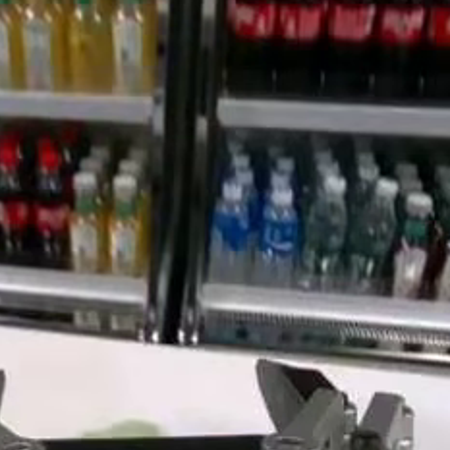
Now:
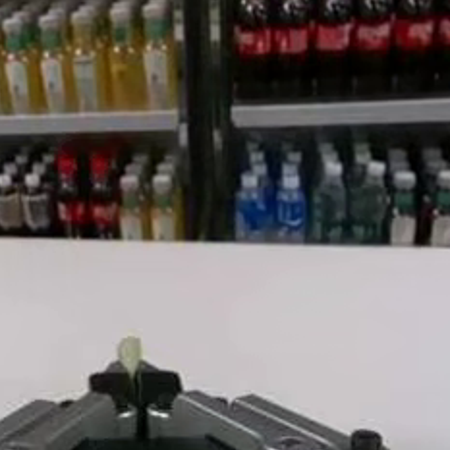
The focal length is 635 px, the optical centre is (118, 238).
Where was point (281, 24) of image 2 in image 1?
[289, 0]
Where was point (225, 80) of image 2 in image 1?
[213, 64]
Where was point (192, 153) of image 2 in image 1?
[165, 153]
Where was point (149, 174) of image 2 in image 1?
[110, 174]
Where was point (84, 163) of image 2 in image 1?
[30, 152]
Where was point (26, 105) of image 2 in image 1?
out of view
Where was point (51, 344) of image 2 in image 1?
out of view
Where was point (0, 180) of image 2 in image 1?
out of view
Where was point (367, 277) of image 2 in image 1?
out of view
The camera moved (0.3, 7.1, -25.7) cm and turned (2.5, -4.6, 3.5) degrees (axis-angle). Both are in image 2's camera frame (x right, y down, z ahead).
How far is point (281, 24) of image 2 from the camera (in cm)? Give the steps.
Same point in image 1: (289, 0)
Lens distortion: small
Without the rotation = (289, 0) rotated by (-2.5, 4.6, -3.5) degrees = (327, 14)
Shift in x = 327 - 281 = 46 px
Pixels from centre = 327 - 118 = 209 px
Depth = (focal length * move right - pixels from centre * move ahead) / shift = (635 * 0.3 - 209 * (-25.7)) / 46 = (190.5 - (-5371.3)) / 46 = 5561.8 / 46 = 120.9 cm
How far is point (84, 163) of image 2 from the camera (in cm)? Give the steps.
Same point in image 1: (30, 152)
Lens distortion: small
Without the rotation = (30, 152) rotated by (-2.5, 4.6, -3.5) degrees = (78, 185)
Shift in y = 185 - 163 = 22 px
Pixels from centre = 185 - 238 = -53 px
Depth = (focal length * move down - pixels from centre * move ahead) / shift = (635 * 7.1 - (-53) * (-25.7)) / 22 = (4508.5 - 1362.1) / 22 = 3146.4 / 22 = 143.0 cm
